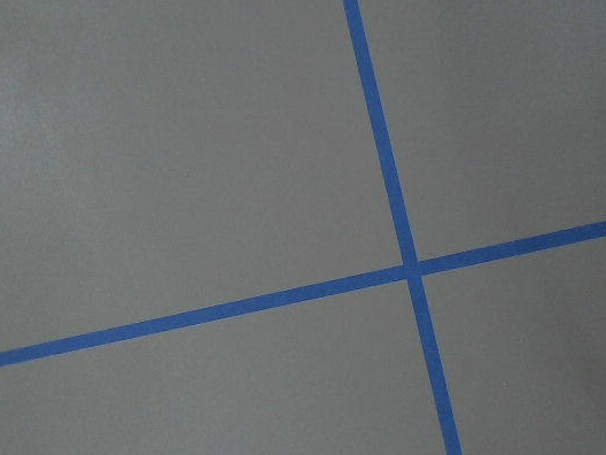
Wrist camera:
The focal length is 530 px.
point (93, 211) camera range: 0.39 m
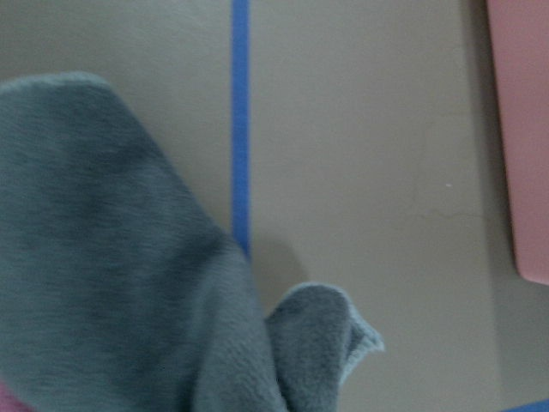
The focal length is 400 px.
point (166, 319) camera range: 0.17 m
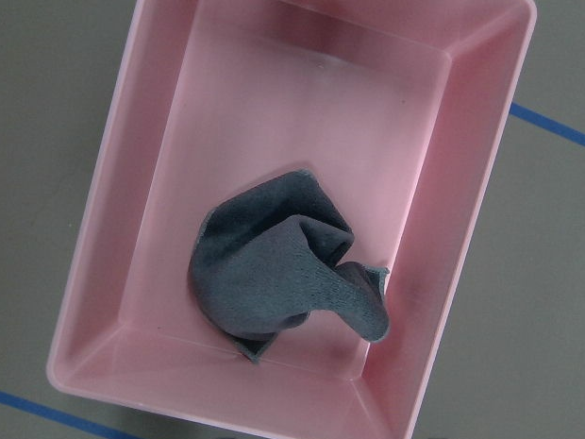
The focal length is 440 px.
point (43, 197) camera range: 0.37 m
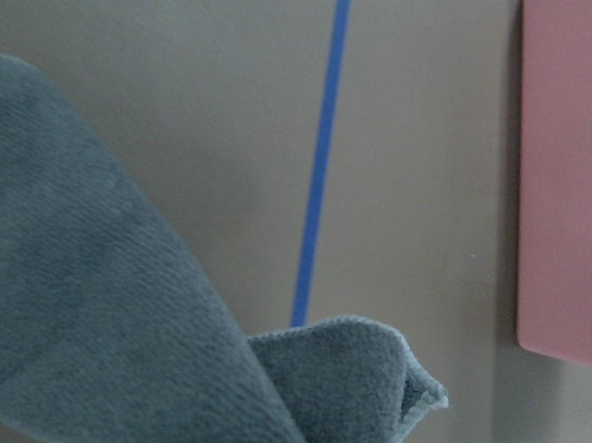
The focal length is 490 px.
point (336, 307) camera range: 0.29 m
